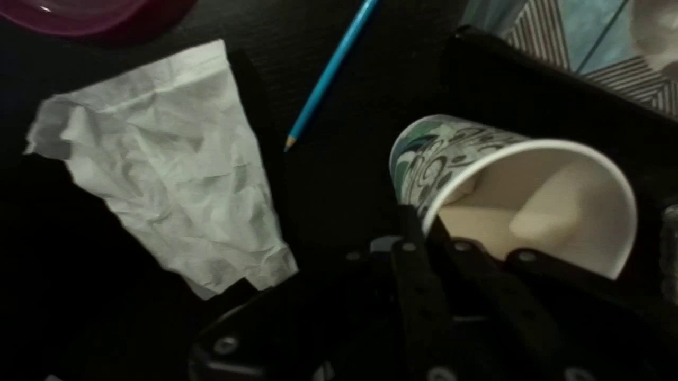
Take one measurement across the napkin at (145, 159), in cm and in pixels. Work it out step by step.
Physical size ≈ 18.2 cm
Edge pixels: (117, 76), (188, 283)
Size in the image = √((188 − 117)² + (283 − 76)²) = 219 px
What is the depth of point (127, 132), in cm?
29.9
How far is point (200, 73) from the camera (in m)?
0.262
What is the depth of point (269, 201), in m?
0.298
